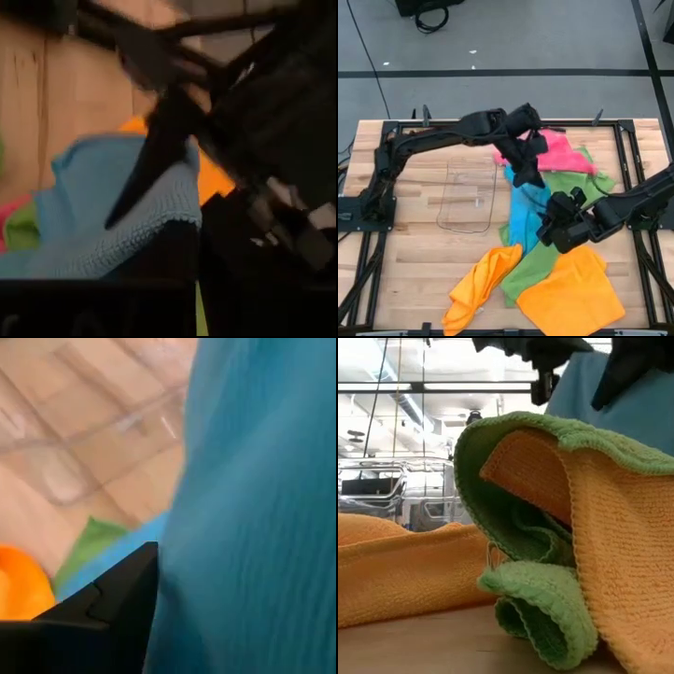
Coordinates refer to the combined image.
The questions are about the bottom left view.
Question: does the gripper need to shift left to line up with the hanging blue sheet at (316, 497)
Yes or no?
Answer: no

